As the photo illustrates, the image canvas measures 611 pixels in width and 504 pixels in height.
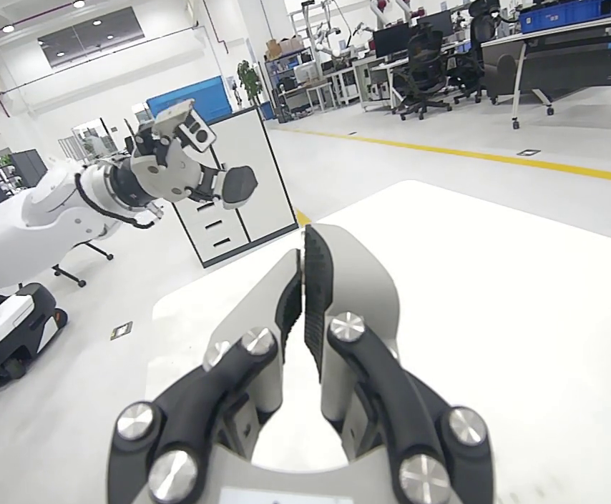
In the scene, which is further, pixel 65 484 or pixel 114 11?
pixel 114 11

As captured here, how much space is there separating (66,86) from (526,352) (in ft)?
22.98

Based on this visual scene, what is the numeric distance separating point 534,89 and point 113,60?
19.511 ft

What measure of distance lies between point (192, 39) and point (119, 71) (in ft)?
4.44

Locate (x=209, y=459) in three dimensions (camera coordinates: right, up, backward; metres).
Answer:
(-0.017, -0.038, -0.061)

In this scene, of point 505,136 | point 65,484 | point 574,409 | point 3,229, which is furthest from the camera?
point 505,136

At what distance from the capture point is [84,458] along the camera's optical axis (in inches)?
42.81

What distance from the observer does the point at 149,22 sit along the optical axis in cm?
545.9

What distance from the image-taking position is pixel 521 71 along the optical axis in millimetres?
2879

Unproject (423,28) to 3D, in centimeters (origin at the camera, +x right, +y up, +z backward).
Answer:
(130.2, 244.0, -368.6)

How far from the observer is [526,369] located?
0.30m

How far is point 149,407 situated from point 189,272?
208.2 centimetres

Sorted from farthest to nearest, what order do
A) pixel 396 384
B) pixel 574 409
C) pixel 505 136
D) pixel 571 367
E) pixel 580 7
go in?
pixel 505 136, pixel 580 7, pixel 571 367, pixel 574 409, pixel 396 384

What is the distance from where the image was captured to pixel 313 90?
566.9cm

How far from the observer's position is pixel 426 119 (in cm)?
401.0

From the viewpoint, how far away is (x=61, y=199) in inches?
15.41

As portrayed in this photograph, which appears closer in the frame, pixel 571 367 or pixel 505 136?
pixel 571 367

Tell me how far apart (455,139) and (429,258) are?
309.2cm

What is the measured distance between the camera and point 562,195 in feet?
5.99

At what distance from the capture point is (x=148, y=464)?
0.06m

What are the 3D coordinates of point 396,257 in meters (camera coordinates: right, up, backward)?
(0.136, -0.006, -0.514)

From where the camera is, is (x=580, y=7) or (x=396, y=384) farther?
(x=580, y=7)

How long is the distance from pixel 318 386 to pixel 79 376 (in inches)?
62.78
